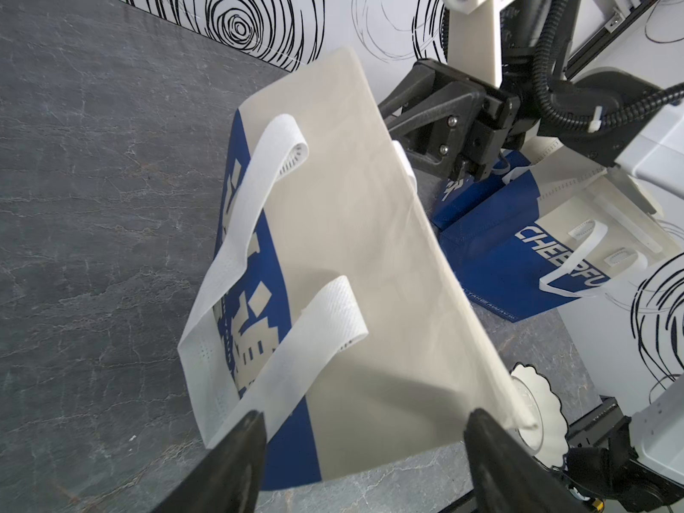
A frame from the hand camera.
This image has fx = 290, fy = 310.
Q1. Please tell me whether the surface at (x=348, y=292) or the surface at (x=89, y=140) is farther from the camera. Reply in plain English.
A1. The surface at (x=89, y=140) is further away.

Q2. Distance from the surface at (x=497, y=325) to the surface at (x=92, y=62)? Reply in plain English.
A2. They're about 28.5 in apart.

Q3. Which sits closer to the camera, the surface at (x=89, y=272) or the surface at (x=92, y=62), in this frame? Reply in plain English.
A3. Should be the surface at (x=89, y=272).

